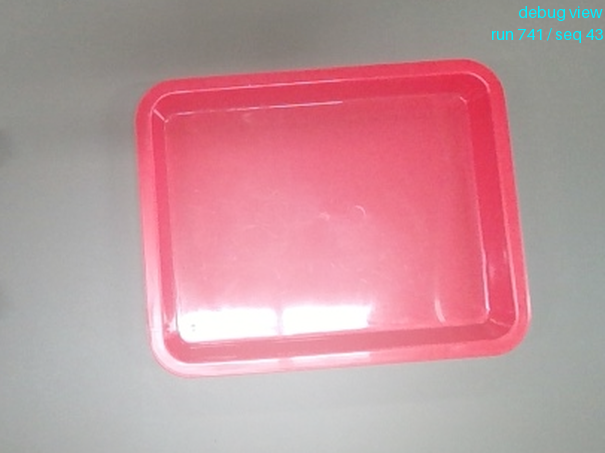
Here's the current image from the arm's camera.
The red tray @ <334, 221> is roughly 0.335 m across.
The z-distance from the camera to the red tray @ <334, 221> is 0.538 m.
